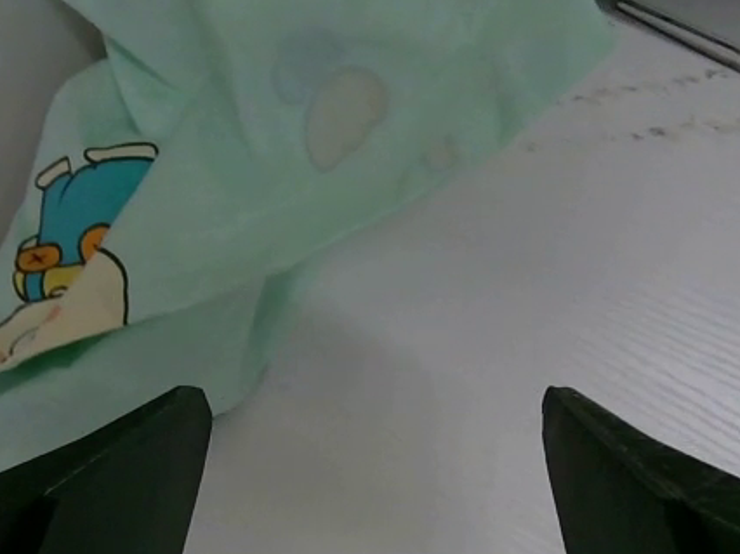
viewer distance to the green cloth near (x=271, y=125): 20 centimeters.
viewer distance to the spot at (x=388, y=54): 18 centimeters.
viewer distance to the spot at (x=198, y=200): 21 centimeters.
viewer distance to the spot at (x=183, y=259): 20 centimeters.
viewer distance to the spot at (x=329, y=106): 19 centimeters.
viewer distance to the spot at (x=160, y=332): 21 centimeters.
